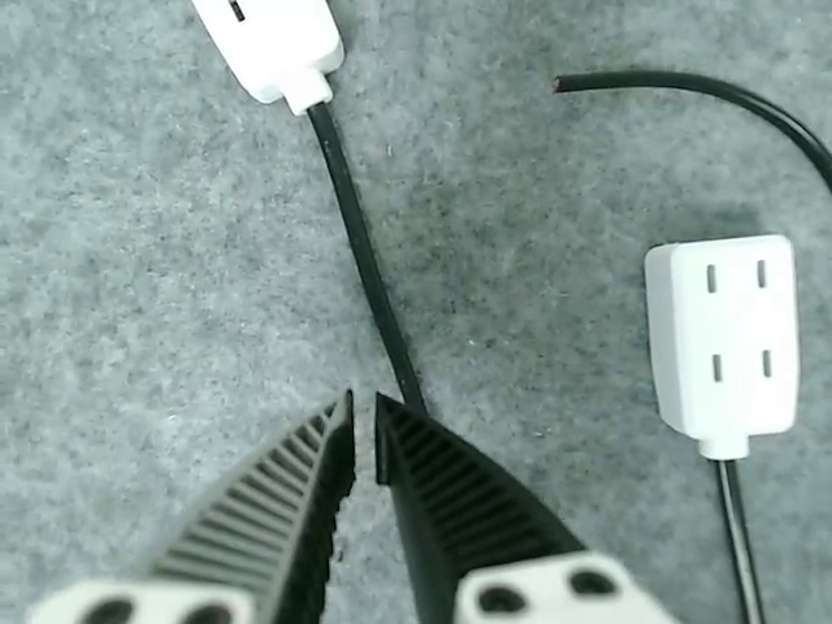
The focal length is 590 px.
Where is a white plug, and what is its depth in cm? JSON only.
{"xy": [720, 295], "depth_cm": 14.2}
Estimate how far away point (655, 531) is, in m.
0.17
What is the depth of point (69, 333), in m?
0.15
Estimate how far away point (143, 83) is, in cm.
14.4
